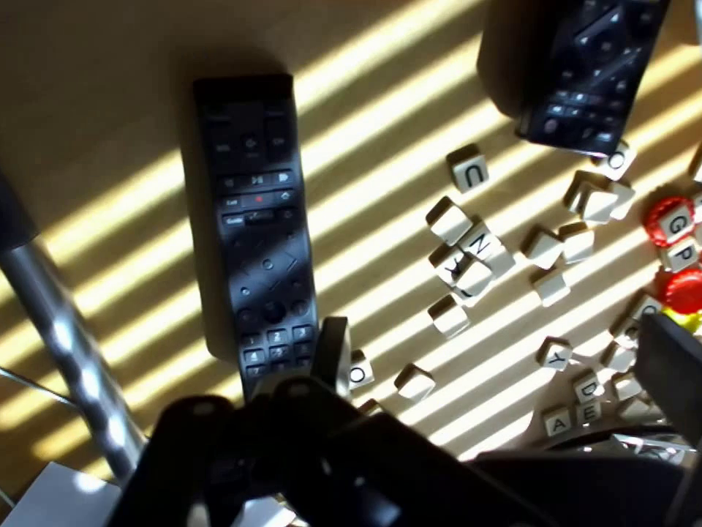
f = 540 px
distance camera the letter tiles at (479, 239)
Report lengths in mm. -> about 307 mm
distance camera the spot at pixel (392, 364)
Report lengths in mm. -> about 339 mm
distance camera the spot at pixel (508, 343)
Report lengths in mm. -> about 347 mm
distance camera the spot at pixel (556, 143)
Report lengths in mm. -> about 267 mm
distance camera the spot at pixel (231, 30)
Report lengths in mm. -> about 248 mm
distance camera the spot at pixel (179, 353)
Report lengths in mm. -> about 313 mm
